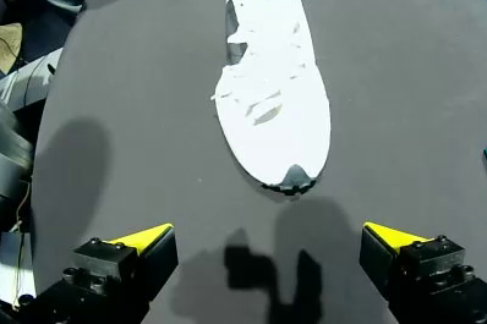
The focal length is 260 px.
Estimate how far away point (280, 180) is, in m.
0.203
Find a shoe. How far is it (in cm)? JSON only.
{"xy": [269, 98], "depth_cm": 21.5}
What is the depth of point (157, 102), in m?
0.291
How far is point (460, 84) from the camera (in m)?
0.304
